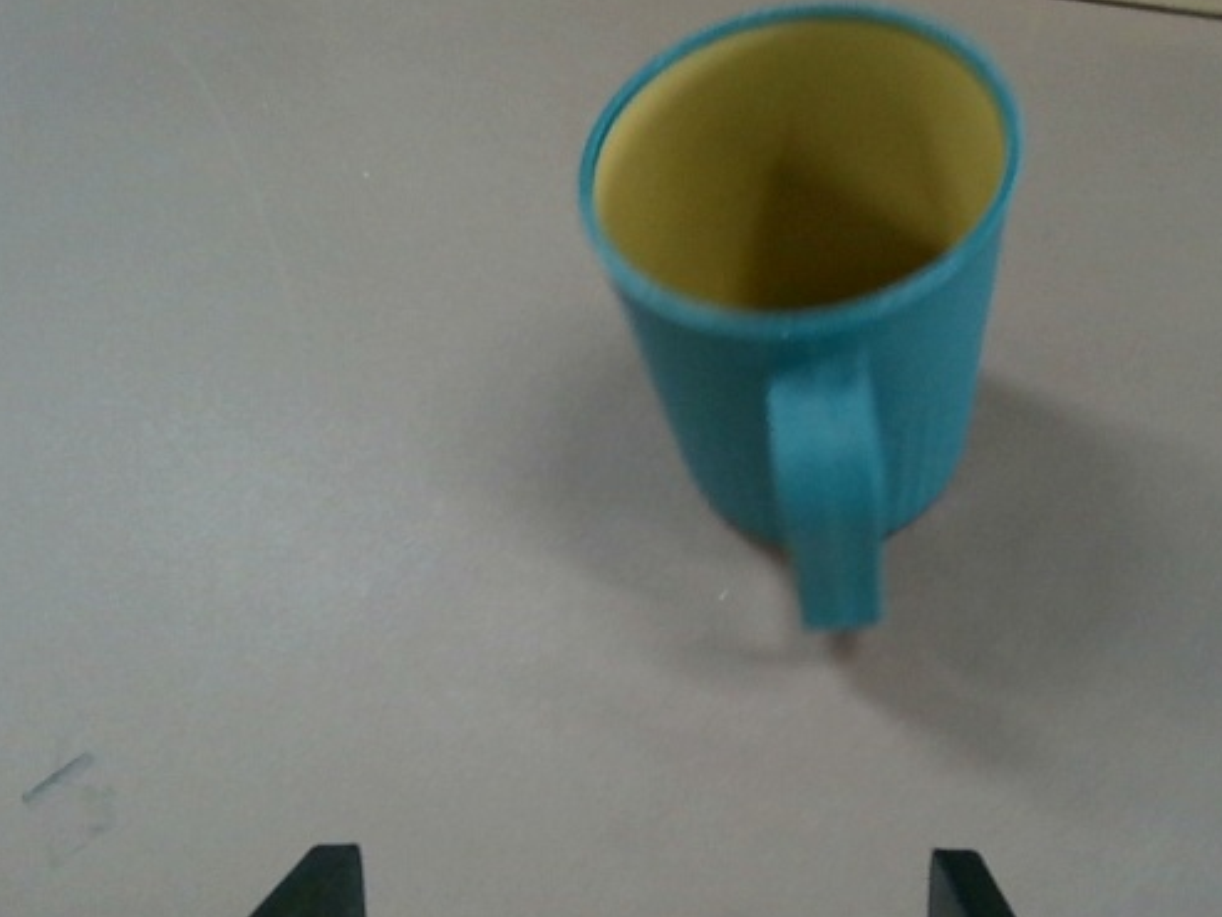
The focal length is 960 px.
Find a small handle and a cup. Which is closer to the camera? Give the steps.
Small handle: at (829, 467), depth ≈ 16.2 cm
Cup: at (794, 184), depth ≈ 22.3 cm
Depths: 16.2 < 22.3
Answer: small handle
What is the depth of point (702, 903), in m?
0.212
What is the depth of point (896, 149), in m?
0.209
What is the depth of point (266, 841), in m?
0.235
